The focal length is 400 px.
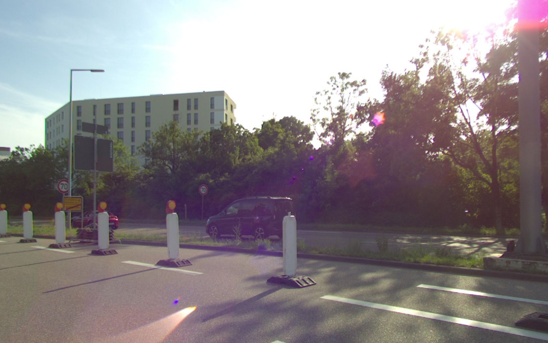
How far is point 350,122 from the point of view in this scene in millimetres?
38350

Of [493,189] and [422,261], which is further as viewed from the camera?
[493,189]

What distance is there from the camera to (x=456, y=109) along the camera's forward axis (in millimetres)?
25602

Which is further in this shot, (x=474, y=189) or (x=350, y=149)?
(x=350, y=149)

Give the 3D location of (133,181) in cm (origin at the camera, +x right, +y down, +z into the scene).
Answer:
(-1505, 110, 4238)

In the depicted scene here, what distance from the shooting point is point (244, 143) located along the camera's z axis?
40963 mm

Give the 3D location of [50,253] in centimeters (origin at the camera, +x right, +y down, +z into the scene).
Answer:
(-685, 245, 1202)

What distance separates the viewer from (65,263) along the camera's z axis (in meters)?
9.82

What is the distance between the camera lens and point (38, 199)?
195 ft

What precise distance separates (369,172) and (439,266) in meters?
20.1

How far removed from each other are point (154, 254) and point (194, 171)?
2624cm

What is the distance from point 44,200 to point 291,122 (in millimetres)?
36196

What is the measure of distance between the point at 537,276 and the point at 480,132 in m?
21.8

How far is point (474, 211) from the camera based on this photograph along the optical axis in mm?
27231

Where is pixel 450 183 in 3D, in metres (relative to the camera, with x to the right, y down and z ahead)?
(12.12, 0.80, 27.44)

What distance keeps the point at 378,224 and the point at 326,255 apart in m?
16.8

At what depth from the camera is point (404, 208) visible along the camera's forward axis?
27543 millimetres

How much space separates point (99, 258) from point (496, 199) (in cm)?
2432

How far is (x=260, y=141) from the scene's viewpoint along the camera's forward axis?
4972 centimetres

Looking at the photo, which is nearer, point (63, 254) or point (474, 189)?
point (63, 254)

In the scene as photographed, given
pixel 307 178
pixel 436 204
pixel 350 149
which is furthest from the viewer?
pixel 350 149

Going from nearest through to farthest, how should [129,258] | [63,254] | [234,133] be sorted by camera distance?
[129,258], [63,254], [234,133]

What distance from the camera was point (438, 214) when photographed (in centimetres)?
2524
